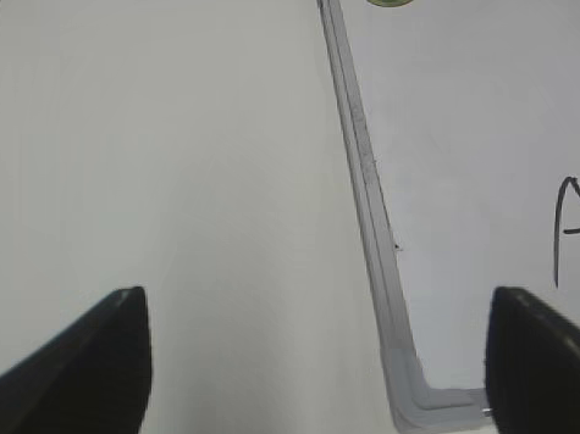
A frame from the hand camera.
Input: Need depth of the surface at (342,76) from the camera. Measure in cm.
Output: About 51.2 cm.
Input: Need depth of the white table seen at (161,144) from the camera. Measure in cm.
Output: About 49.6 cm.
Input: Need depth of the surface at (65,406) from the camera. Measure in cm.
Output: About 8.6 cm.
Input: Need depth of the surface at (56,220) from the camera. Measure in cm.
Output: About 46.3 cm.
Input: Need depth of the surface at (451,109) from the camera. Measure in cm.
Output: About 47.9 cm.
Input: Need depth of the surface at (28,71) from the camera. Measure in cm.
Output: About 56.7 cm.
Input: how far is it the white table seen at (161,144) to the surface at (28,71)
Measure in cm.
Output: It comes to 17.7 cm.
